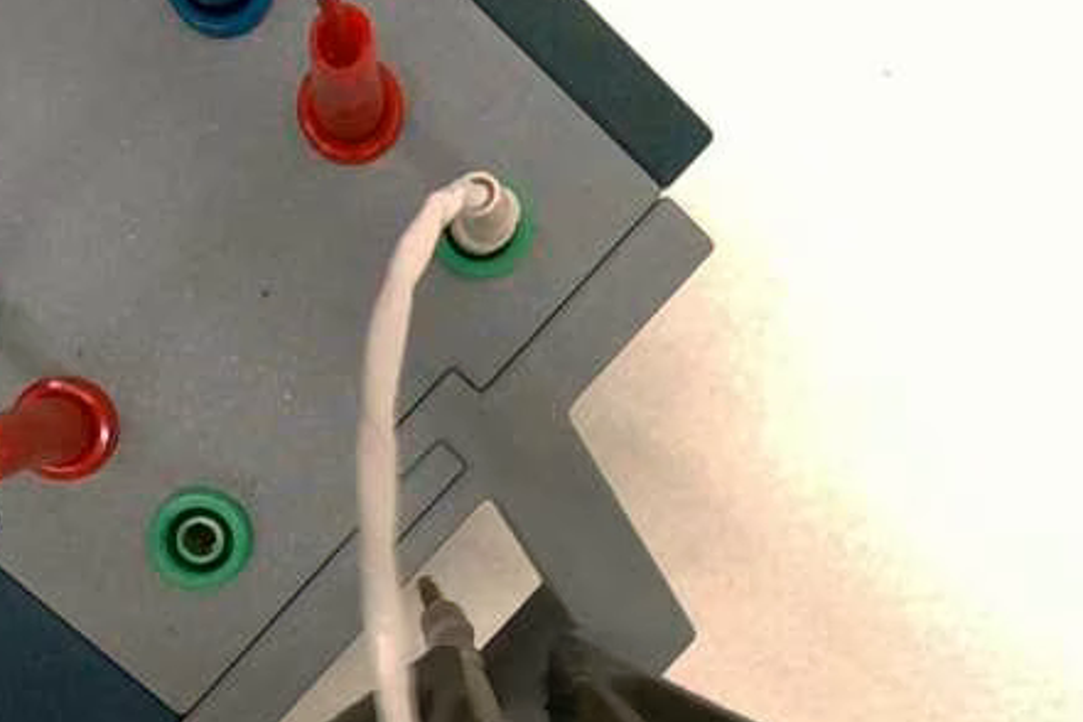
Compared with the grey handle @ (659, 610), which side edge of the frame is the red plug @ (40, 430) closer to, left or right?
left
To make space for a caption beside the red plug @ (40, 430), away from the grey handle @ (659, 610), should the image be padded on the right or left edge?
left
